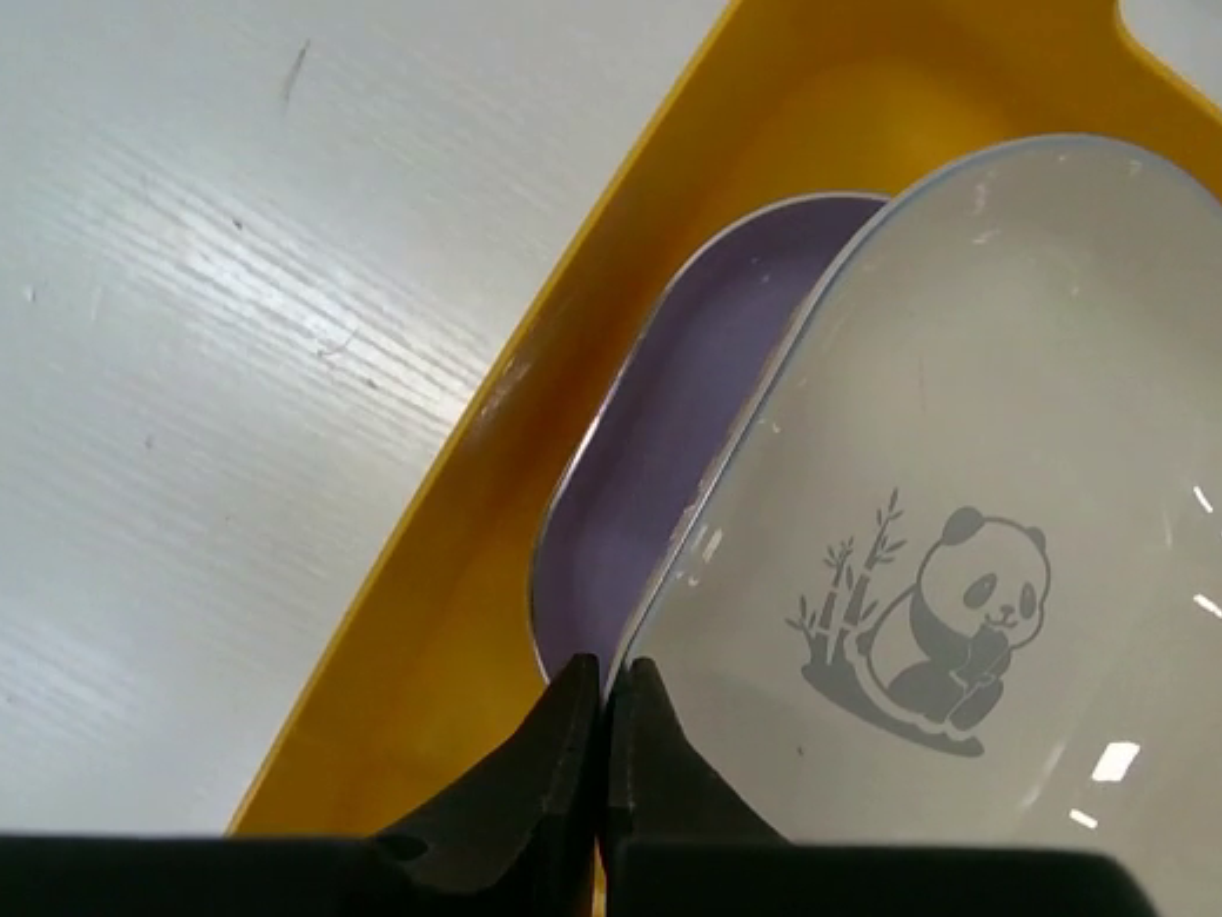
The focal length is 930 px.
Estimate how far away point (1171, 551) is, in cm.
19.1
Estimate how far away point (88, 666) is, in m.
0.260
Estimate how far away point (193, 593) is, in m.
0.260
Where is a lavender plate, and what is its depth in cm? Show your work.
Location: (677, 398)
Endpoints: (536, 646), (804, 196)
Size in the image = sqrt((804 - 536)**2 + (646 - 196)**2) = 524 px
Actual size ~ 12.2 cm
Distance = focal length * actual size / size in the image = 930 * 12.2 / 524 = 21.7 cm
